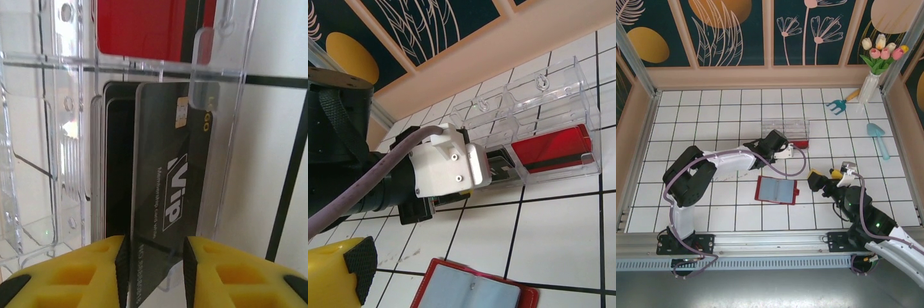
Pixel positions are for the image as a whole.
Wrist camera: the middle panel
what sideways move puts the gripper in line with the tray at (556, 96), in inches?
Right: 4.3 in.
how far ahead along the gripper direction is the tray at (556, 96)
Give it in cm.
Roughly 37.1 cm.
